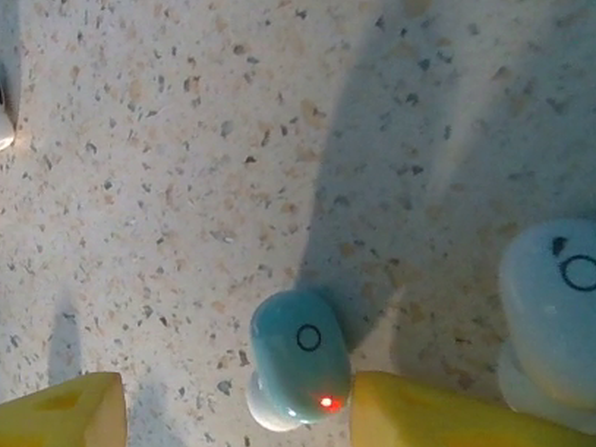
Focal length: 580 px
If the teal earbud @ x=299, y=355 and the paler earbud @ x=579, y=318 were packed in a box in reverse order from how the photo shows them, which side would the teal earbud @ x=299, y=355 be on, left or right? right
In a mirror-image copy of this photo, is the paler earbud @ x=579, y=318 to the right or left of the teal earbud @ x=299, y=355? left
